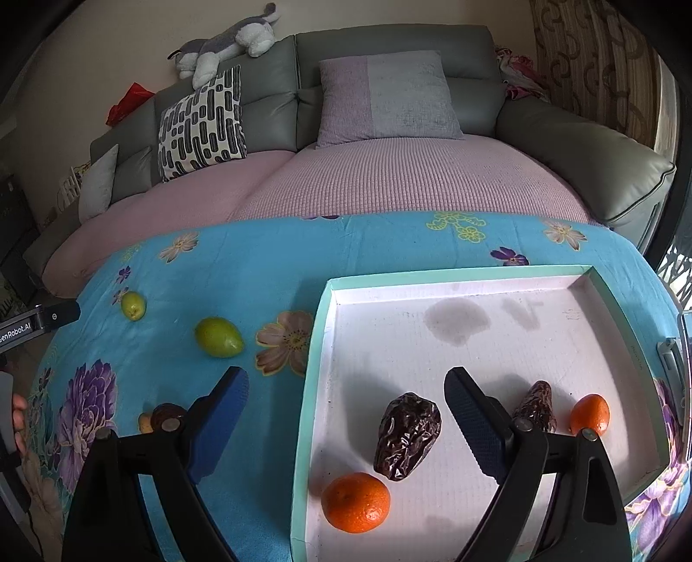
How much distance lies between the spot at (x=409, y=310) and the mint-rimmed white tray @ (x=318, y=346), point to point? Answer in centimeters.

Close to 9 cm.

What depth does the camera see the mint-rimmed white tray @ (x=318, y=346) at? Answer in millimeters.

That's 192 mm.

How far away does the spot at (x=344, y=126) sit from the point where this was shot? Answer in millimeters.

Roughly 612 mm from the viewpoint.

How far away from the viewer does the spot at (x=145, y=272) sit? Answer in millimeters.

Around 361 mm.

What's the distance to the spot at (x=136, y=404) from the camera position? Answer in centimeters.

It's 20 cm away.

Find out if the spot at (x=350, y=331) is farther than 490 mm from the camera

Nope.

